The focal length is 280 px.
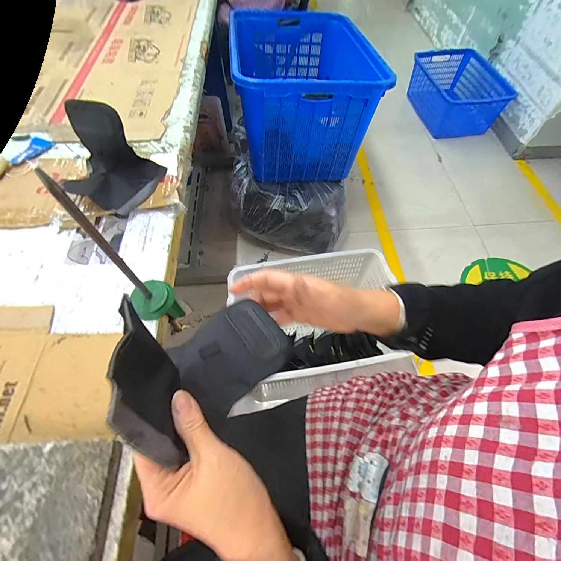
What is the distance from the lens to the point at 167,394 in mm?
238

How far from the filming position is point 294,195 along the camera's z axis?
1164 mm

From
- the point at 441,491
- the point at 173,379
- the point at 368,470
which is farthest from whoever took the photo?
the point at 368,470

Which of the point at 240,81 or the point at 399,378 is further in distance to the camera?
the point at 240,81

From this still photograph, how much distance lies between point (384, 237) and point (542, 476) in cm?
136.4

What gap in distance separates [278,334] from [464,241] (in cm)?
146.3

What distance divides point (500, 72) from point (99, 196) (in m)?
2.339

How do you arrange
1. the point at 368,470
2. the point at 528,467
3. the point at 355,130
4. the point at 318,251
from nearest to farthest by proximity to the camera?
the point at 528,467 → the point at 368,470 → the point at 355,130 → the point at 318,251

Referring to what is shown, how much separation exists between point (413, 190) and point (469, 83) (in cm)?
98.4

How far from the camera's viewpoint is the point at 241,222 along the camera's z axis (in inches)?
49.15

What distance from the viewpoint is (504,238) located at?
4.679 ft

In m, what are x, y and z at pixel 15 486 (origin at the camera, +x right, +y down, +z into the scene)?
(-0.272, 0.212, 0.293)

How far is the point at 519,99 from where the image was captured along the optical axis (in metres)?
1.644

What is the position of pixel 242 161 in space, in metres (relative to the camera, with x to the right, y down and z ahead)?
(-0.163, -0.513, 1.226)

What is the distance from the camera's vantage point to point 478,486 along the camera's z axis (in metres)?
0.173

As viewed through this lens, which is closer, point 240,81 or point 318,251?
point 240,81

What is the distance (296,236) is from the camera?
123.7 cm

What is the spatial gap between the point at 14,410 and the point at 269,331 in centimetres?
33.5

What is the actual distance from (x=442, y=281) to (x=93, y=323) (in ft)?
4.427

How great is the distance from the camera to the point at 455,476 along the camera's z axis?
187 mm

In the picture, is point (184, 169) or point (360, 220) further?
point (360, 220)

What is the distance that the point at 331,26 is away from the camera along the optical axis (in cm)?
124.4

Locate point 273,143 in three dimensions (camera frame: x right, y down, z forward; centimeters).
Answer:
(-2.4, -49.1, 101.8)
